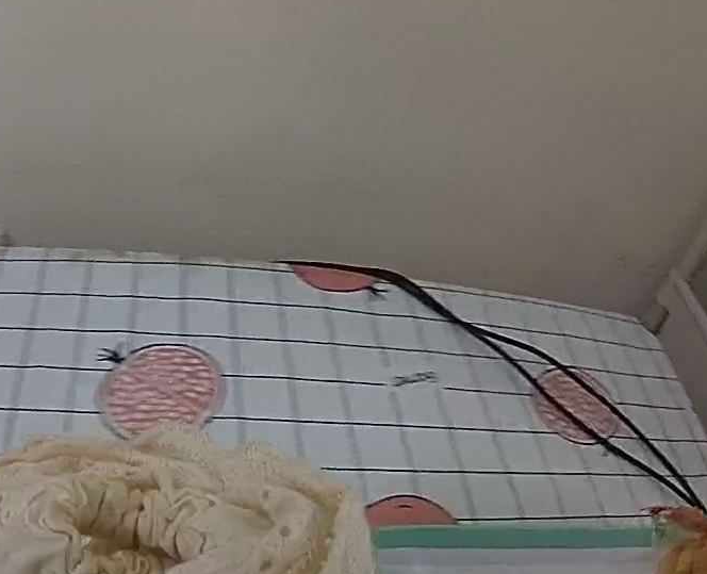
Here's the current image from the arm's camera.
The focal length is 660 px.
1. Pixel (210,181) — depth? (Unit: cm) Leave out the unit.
46.7
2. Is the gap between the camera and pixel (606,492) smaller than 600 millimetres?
Yes
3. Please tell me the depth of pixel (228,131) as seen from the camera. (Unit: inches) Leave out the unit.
17.7
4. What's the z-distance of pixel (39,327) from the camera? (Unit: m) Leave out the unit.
0.317
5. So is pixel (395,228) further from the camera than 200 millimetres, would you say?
Yes
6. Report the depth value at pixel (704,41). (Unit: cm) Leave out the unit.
44.6
